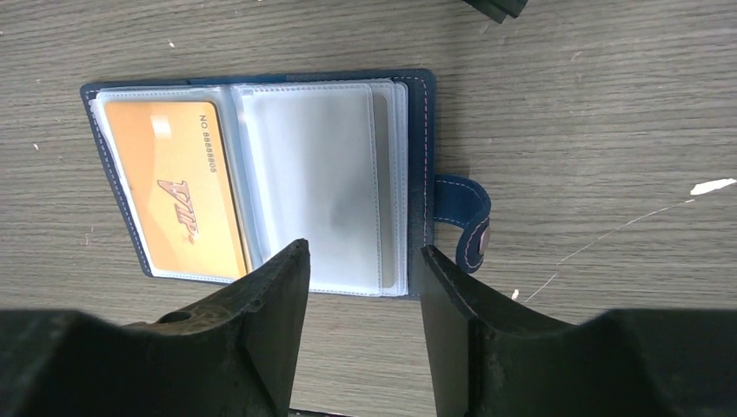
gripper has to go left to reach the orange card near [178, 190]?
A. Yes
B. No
A. Yes
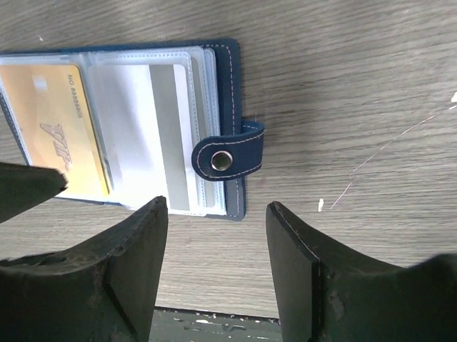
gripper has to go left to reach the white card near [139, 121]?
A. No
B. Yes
B. Yes
